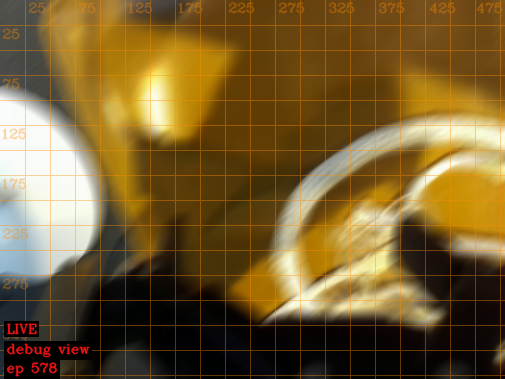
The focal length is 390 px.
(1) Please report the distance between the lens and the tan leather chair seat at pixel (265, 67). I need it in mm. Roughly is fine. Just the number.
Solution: 208
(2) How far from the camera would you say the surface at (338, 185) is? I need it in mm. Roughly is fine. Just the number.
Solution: 228
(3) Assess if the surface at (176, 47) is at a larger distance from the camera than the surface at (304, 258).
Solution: no
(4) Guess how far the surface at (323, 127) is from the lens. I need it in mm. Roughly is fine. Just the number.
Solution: 217
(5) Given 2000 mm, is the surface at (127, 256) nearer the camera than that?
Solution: yes
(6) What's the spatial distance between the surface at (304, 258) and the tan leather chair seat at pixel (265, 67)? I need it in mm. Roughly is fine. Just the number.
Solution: 116
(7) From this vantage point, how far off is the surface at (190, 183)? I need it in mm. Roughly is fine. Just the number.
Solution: 229
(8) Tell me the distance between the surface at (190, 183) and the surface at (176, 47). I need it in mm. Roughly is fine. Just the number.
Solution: 77
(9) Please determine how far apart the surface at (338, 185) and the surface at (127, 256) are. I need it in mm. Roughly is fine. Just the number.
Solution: 968
